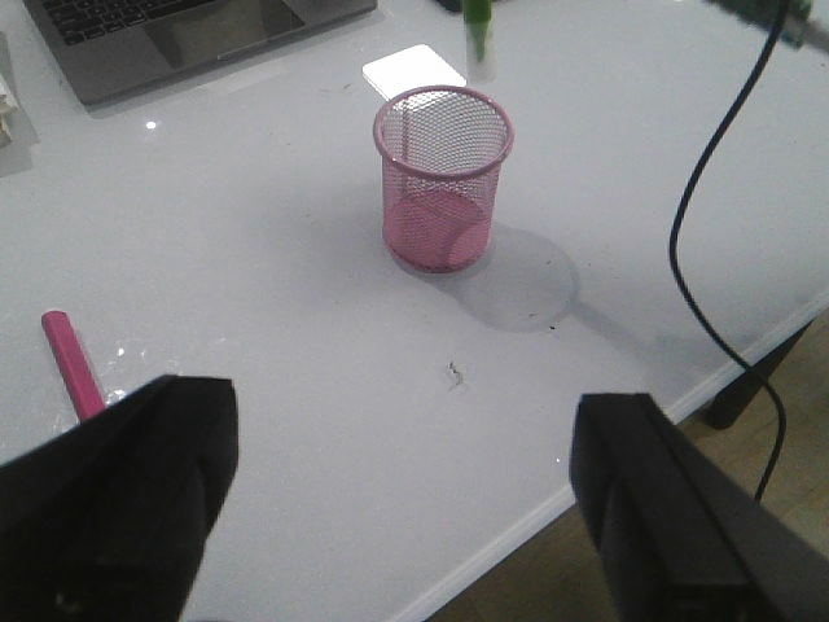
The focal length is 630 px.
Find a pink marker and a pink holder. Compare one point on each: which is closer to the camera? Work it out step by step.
Pink marker: at (82, 388), depth ≈ 38.6 cm
Pink holder: at (442, 136), depth ≈ 44.9 cm
Depths: 38.6 < 44.9
Closer: pink marker
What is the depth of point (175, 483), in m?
0.082
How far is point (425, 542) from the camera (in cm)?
34.7
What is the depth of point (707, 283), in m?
0.456
